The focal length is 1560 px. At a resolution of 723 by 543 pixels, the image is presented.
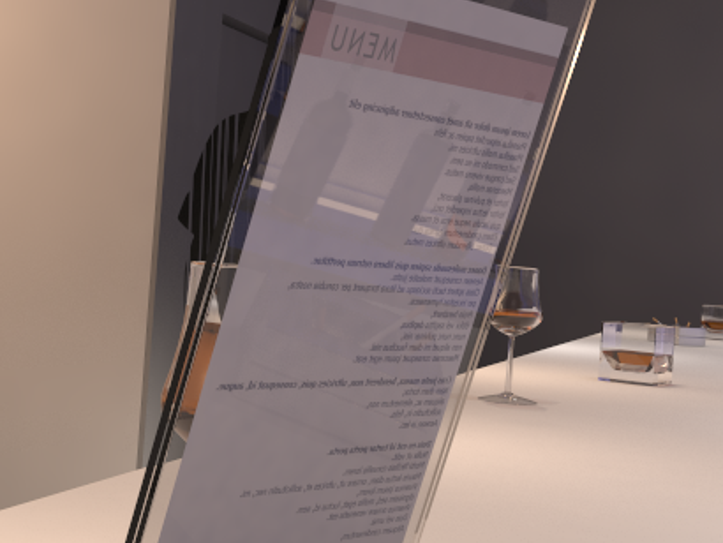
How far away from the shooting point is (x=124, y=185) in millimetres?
5117

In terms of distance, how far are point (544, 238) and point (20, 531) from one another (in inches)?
229

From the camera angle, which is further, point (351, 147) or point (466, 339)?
point (466, 339)

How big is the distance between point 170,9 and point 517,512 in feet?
13.0

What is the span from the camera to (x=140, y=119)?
16.7 ft

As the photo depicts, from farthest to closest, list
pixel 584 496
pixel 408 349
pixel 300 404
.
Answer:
pixel 584 496 > pixel 408 349 > pixel 300 404

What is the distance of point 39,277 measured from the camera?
5193 mm

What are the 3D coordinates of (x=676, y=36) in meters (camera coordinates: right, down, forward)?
(1.29, -0.98, 6.65)

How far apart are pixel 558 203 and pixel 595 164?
0.22 meters

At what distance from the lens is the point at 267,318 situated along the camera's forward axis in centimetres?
54

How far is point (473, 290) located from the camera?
24.9 inches

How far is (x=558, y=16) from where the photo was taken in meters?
0.61

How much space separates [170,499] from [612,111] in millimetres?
6314

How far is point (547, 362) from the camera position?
328 centimetres

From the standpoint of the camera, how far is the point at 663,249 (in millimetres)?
6656

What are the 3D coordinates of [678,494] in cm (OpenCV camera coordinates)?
(29, 21, 151)

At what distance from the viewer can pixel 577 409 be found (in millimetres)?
2283

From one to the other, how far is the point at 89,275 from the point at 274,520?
465cm

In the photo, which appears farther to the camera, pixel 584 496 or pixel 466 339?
pixel 584 496

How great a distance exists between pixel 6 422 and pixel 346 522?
4770mm

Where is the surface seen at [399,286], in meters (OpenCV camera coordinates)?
(0.01, 0.01, 0.59)

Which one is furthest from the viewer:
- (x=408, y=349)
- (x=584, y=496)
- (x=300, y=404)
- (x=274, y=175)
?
(x=584, y=496)
